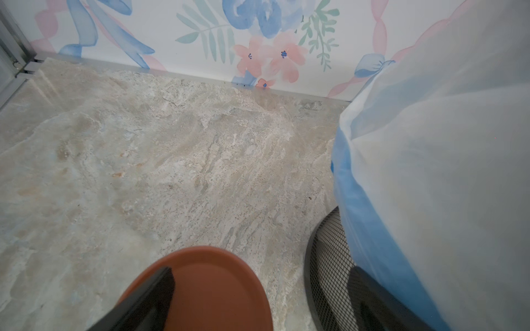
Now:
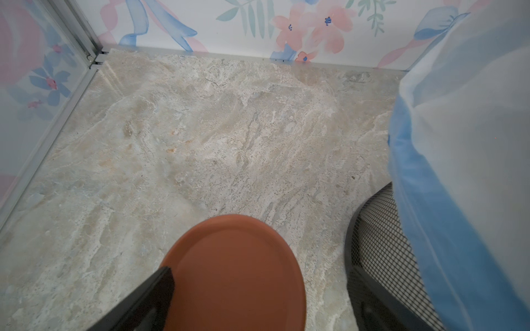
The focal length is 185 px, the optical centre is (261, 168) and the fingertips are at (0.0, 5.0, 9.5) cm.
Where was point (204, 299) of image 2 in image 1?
out of view
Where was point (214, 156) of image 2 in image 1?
[170, 180]
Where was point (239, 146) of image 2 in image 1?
[198, 169]
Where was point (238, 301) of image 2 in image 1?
out of view
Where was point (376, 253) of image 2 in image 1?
[331, 271]
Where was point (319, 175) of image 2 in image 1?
[279, 197]
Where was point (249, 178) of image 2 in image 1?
[209, 203]
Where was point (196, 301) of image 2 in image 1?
out of view
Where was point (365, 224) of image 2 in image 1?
[321, 244]
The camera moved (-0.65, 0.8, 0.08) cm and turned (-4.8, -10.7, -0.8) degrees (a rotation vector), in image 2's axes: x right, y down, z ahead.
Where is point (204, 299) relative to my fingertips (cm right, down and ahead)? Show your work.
In image 1: out of view, so can't triangulate
Depth by eye ≈ 8.4 cm
Right of the camera ≈ -2.6 cm
Down from the camera ≈ 5.6 cm
From the fingertips = (right, down, depth) - fingertips = (-2.6, 5.6, 8.4) - (0.0, 5.0, 9.5) = (-2.6, 0.6, -1.1) cm
Between the fingers? maybe
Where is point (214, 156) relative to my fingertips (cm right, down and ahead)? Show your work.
In image 1: (170, 180)
Lens distortion: small
With the camera's turn undone = (170, 180) rotated by (4.8, 10.7, 0.8) degrees = (210, 163)
Shift in y = 163 - 156 = 7 px, too small to triangulate
Depth by eye ≈ 25.7 cm
Right of the camera ≈ -6.4 cm
Down from the camera ≈ -1.5 cm
From the fingertips = (right, down, depth) - fingertips = (-6.4, -1.5, 25.7) - (0.0, 5.0, 9.5) = (-6.4, -6.5, 16.2) cm
Between the fingers? no
